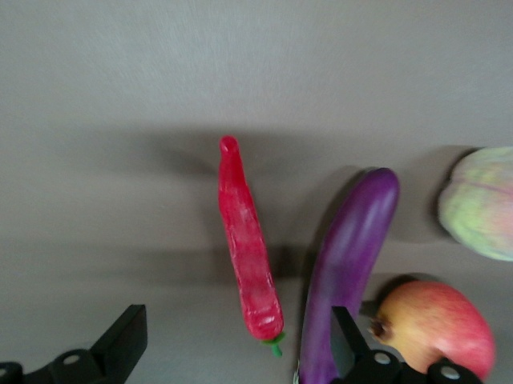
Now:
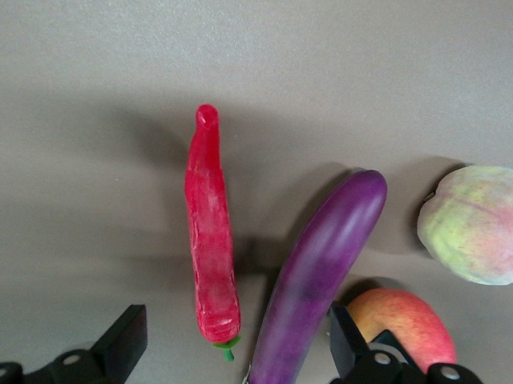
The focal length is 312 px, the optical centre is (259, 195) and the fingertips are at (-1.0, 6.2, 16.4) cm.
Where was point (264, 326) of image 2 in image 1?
[305, 323]
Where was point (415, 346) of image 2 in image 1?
[452, 333]
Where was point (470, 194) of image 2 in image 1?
[482, 176]
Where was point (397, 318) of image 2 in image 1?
[431, 309]
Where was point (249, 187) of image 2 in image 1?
[275, 197]
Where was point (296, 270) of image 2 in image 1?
[325, 269]
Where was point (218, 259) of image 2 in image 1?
[256, 264]
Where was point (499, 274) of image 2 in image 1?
out of view
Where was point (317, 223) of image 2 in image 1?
[338, 222]
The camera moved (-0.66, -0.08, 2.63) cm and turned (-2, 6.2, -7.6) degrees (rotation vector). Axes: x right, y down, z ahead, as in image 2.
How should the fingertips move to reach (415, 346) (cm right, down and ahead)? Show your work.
Same point in image 1: (452, 333)
Lens distortion: small
With the camera's turn undone = (452, 333) rotated by (2, -6.2, 7.6) degrees = (388, 334)
Shift in x = 388 - 415 = -27 px
Pixels from centre = 388 - 259 = 129 px
Depth = (focal length * move right - pixels from centre * move ahead) / shift = (312 * (-0.66) - 129 * 2.63) / (-27) = (-205.92 - 339.27) / (-27) = -545.19 / (-27) = 20.2 cm
Right of the camera ≈ 10.3 cm
Down from the camera ≈ 9.9 cm
Offset = (right, down, depth) - fingertips = (10.3, 9.9, 20.2) - (-1.0, 6.2, 16.4) = (11.3, 3.7, 3.8) cm
Between the fingers? no
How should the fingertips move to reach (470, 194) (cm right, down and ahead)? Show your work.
Same point in image 1: (482, 176)
Lens distortion: small
With the camera's turn undone = (482, 176) rotated by (2, -6.2, 7.6) degrees = (436, 192)
Shift in x = 436 - 470 = -34 px
Pixels from centre = 436 - 259 = 177 px
Depth = (focal length * move right - pixels from centre * move ahead) / shift = (312 * (-0.66) - 177 * 2.63) / (-34) = (-205.92 - 465.51) / (-34) = -671.43 / (-34) = 19.7 cm
Right of the camera ≈ 13.5 cm
Down from the camera ≈ -0.1 cm
Offset = (right, down, depth) - fingertips = (13.5, -0.1, 19.7) - (-1.0, 6.2, 16.4) = (14.5, -6.3, 3.3) cm
Between the fingers? no
